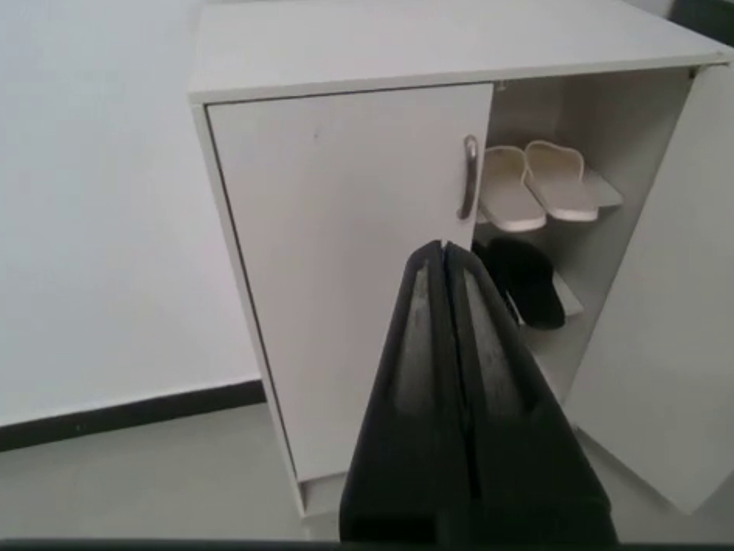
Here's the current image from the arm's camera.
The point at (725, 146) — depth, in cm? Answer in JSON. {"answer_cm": 45.8}
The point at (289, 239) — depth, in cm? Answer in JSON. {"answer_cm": 45.1}
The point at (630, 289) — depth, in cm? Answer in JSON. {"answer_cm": 60.7}
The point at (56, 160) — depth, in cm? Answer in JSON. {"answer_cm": 63.3}
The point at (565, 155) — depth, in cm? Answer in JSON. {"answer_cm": 61.4}
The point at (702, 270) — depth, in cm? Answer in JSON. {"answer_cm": 52.3}
